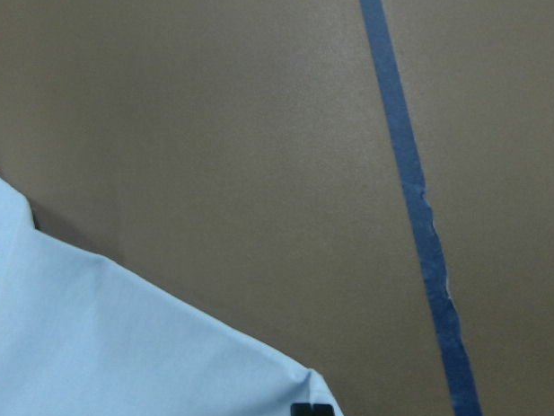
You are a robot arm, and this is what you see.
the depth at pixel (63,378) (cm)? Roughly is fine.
18 centimeters
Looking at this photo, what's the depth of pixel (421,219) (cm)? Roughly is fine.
18 centimeters
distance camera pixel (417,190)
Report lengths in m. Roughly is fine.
0.18 meters
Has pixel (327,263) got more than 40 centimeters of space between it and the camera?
no
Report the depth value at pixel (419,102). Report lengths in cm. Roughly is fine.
19 centimeters
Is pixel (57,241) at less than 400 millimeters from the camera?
yes
